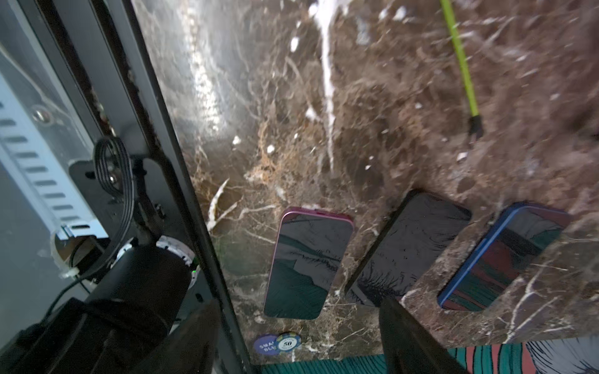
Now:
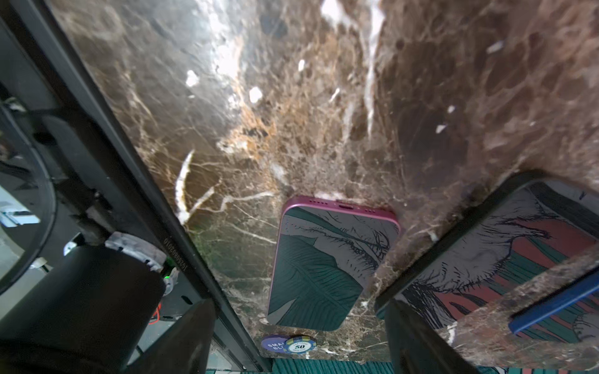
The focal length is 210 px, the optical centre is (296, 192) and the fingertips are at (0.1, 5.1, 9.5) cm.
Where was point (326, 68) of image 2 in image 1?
[308, 137]
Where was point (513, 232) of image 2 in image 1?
[418, 228]
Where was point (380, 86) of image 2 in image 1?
[335, 146]
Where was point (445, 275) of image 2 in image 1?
[387, 261]
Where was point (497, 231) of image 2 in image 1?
[409, 228]
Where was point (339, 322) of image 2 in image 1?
[319, 311]
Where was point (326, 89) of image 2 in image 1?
[308, 147]
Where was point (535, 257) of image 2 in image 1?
[434, 245]
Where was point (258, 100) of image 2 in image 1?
[271, 152]
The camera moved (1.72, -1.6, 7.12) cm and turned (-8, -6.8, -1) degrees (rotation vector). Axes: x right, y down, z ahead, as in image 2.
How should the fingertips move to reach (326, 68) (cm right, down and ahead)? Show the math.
In image 1: (308, 137)
Lens distortion: small
Corrected for the turn = (308, 137) rotated by (8, 6.8, 1) degrees = (336, 104)
Shift in y = 104 − 68 = 36 px
Pixels from centre = 104 − 192 = -88 px
Depth = (focal length × move down − pixels from centre × move ahead) ÷ shift = (210 × (-1.6) − (-88) × 7.12) ÷ 36 = (-336 − (-626.56)) ÷ 36 = 290.56 ÷ 36 = 8.1 cm
Right of the camera ≈ 1.1 cm
Down from the camera ≈ -4.5 cm
From the fingertips = (right, down, depth) − fingertips = (1.1, -4.5, 8.1) − (0.1, 5.1, 9.5) = (1.0, -9.6, -1.4) cm
Would closing now pinch that exact spot? no
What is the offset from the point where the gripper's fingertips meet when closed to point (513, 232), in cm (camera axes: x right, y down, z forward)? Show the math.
In image 1: (418, 228)
Lens distortion: small
Corrected for the turn = (418, 228) rotated by (8, 6.8, 1) degrees = (451, 202)
Shift in x = 451 − 513 = -62 px
Pixels from centre = 451 − 296 = 155 px
Depth = (focal length × move right − pixels from centre × move ahead) ÷ shift = (210 × 1.72 − 155 × 7.12) ÷ (-62) = (361.2 − 1103.6) ÷ (-62) = -742.4 ÷ (-62) = 12.0 cm
Right of the camera ≈ 12.4 cm
Down from the camera ≈ 2.1 cm
From the fingertips = (right, down, depth) − fingertips = (12.4, 2.1, 12.0) − (0.1, 5.1, 9.5) = (12.3, -3.0, 2.5) cm
Would closing now pinch that exact spot? no
